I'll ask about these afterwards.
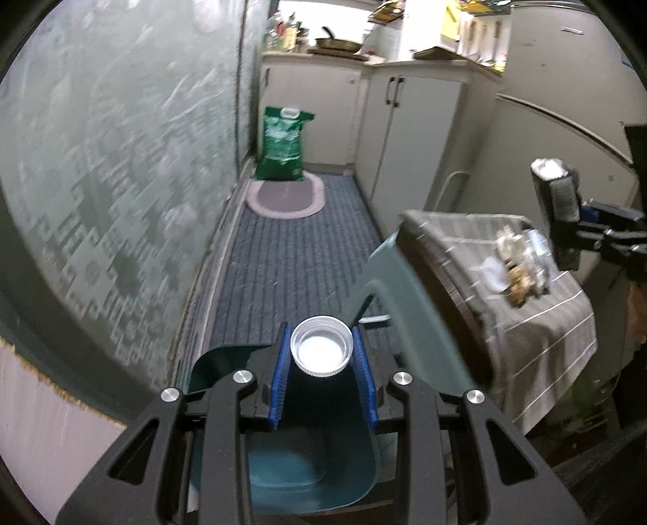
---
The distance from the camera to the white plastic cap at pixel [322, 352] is 11.6 cm.
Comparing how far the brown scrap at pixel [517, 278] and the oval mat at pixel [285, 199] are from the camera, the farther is the oval mat.
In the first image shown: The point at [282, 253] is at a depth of 87.9 cm.
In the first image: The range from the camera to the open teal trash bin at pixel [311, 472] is 38.4 cm.
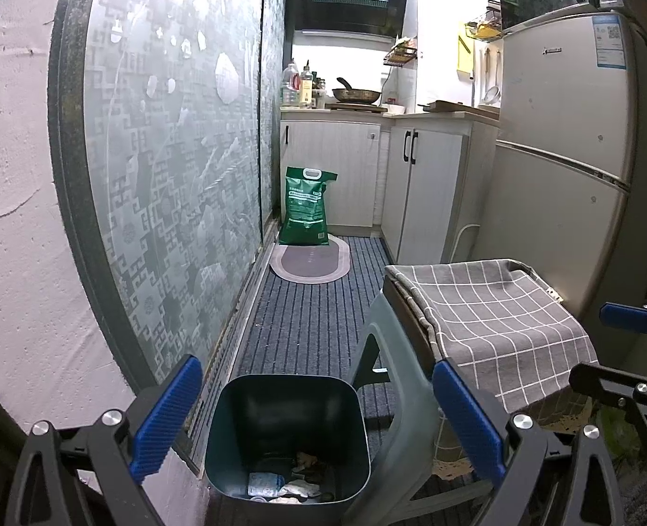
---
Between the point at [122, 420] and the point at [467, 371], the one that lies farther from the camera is the point at [467, 371].
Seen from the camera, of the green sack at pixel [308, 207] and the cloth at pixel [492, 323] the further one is the green sack.
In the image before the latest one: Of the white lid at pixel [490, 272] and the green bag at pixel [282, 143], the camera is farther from the green bag.
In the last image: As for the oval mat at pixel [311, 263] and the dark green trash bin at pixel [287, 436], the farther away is the oval mat.
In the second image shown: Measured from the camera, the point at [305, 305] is 110.0 cm away.
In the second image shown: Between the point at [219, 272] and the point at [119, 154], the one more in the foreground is the point at [119, 154].
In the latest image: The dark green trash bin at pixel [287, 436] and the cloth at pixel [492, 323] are 44.6 cm apart.
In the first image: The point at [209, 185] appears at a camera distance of 62.6 cm.
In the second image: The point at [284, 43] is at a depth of 153.5 cm.
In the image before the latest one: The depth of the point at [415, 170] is 69.6 cm.
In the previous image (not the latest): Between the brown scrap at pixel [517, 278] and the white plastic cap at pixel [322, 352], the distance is 21.5 cm.
